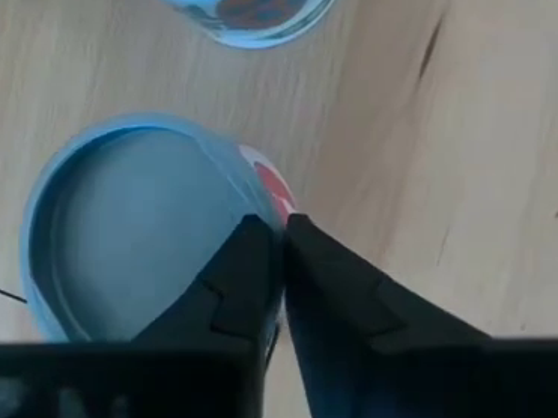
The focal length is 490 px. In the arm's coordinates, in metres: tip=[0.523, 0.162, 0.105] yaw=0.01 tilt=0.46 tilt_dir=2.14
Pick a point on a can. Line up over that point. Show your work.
Can: at (148, 188)
Going straight down, the gripper lands at: (313, 203)
Offset right in the image ≈ -0.031 m
Offset up in the image ≈ 0.011 m
Image right, in the arm's axes = (cos(yaw), sin(yaw)) = (cos(0.01), sin(0.01)) = (1.000, 0.010)
Image up, in the arm's axes = (-sin(yaw), cos(yaw)) = (-0.010, 1.000)
Move = offset right × image right + offset up × image up = -0.031 × (1.000, 0.010) + 0.011 × (-0.010, 1.000) = (-0.031, 0.011) m
Goal = tip + move = (0.523, 0.162) + (-0.031, 0.011) = (0.492, 0.173) m
Distance to move = √((-0.031)² + 0.011²) = 0.033 m
Lined up already (within 0.02 m)? 0.033 ≥ 0.02, so no
